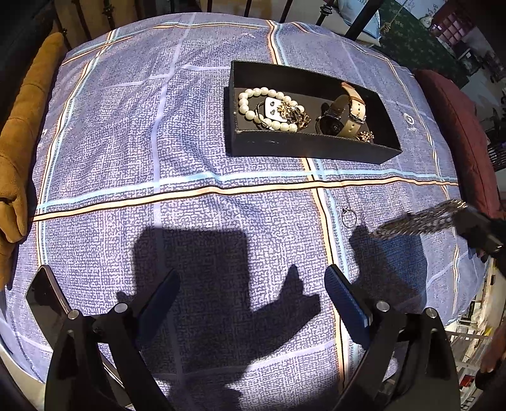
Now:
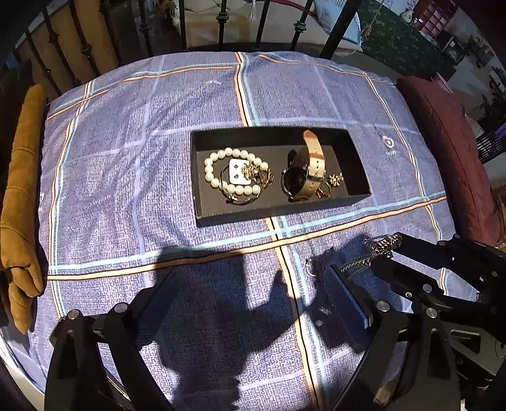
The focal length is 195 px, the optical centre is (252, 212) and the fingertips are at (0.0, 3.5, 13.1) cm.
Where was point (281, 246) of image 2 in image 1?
[317, 188]
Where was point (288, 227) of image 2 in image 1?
[324, 170]
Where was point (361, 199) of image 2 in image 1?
[390, 158]
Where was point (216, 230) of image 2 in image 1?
[248, 161]
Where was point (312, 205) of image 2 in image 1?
[348, 152]
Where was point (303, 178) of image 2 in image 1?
[339, 125]
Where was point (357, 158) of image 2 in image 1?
[388, 118]
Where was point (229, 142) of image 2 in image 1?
[267, 81]
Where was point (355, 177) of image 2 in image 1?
[384, 137]
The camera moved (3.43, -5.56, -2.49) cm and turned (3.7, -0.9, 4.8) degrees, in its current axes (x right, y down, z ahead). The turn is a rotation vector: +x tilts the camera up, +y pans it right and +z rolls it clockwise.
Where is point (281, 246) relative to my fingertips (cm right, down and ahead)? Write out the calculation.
Match in image 1: (317, 188)
Lens distortion: small
With the camera's turn undone = (317, 188) rotated by (-3.7, 0.9, -4.8) degrees = (318, 195)
Disparity in y = 195 − 246 = -51 px
Pixels from centre = 195 − 212 = -17 px
Depth = (focal length × move down − pixels from centre × move ahead) ÷ disparity = (195 × (-5.56) − (-17) × (-2.49)) ÷ (-51) = (-1084.2 − 42.33) ÷ (-51) = -1126.53 ÷ (-51) = 22.1 cm
Right of the camera = (x − centre x) × depth ÷ focal length = (281 − 252) × 22.1 ÷ 195 = 3.3 cm
Down from the camera = (y − centre y) × depth ÷ focal length = (246 − 212) × 22.1 ÷ 195 = 3.9 cm
From the fingertips = (right, down, depth) − fingertips = (3.3, 3.9, 22.1) − (0.0, 3.5, 13.1) = (3.3, 0.4, 9.0) cm
Would the fingertips close on that exact spot? no
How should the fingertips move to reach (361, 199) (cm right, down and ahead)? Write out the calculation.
Match in image 1: (390, 158)
Lens distortion: too large to triangulate
Estimated depth ≈ 22.0 cm
Right of the camera ≈ 13.9 cm
Down from the camera ≈ -1.7 cm
From the fingertips = (right, down, depth) − fingertips = (13.9, -1.7, 22.0) − (0.0, 3.5, 13.1) = (13.9, -5.2, 8.9) cm
Would the fingertips close on that exact spot? no
